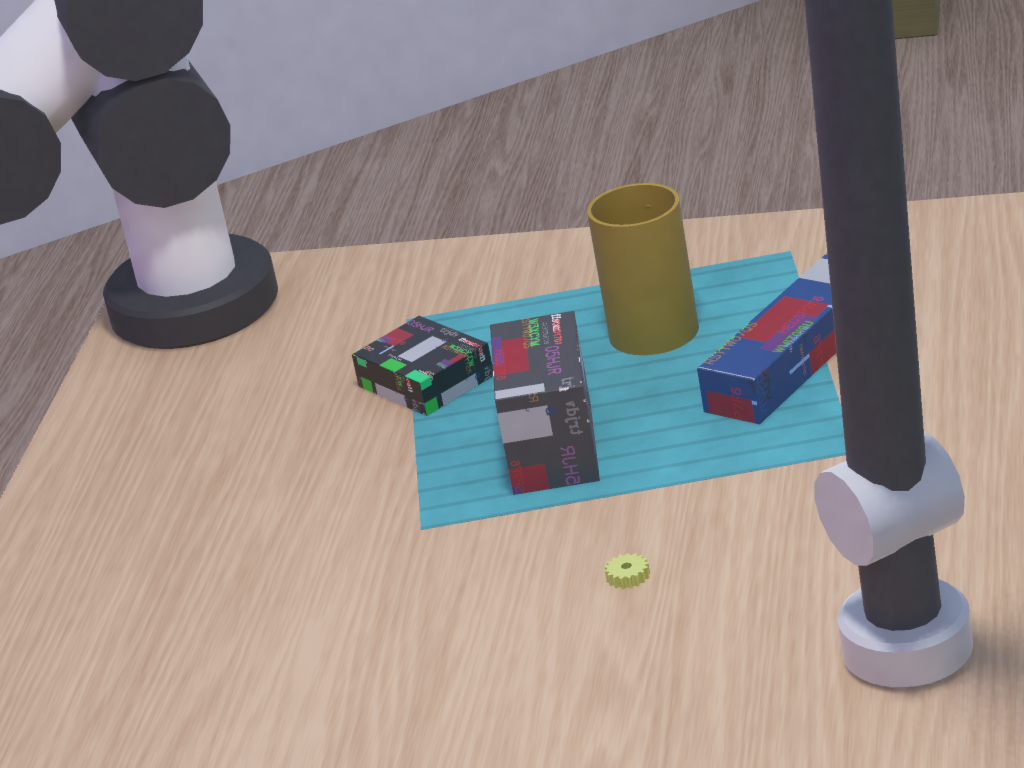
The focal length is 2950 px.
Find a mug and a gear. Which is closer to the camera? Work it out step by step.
Mug: at (643, 268), depth ≈ 224.6 cm
Gear: at (627, 571), depth ≈ 201.4 cm
Depths: 201.4 < 224.6
Closer: gear
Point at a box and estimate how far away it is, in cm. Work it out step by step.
Location: (423, 365)
Opposite edges: (374, 393), (472, 337)
Span in pixels = √((472 - 374)² + (393 - 337)²) = 113 px
Actual span ≈ 8.8 cm
Distance = focal length · actual span / span in pixels = 2950 · 8.8 / 113 = 229.7 cm
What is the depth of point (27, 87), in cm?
232.5
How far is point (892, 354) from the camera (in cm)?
175.3
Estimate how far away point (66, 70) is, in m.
2.322
